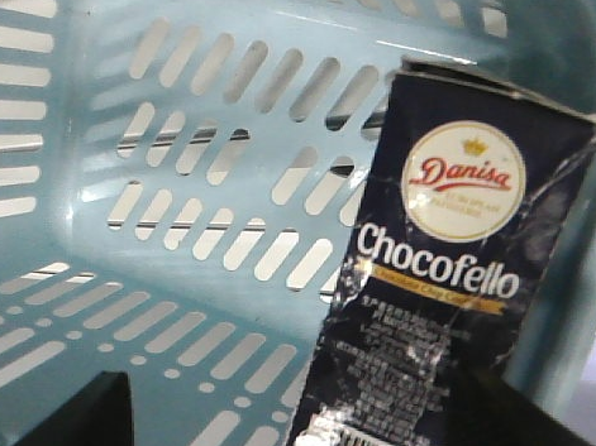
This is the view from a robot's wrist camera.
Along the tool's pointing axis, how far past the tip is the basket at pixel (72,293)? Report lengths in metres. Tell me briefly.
Something like 0.183 m.

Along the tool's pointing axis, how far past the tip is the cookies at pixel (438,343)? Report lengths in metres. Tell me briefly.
Something like 0.011 m.

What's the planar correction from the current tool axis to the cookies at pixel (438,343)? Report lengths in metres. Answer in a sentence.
Translate 0.031 m right and 0.009 m up.

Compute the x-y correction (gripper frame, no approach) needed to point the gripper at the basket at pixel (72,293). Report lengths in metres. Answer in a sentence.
Go 0.104 m left and 0.057 m down.

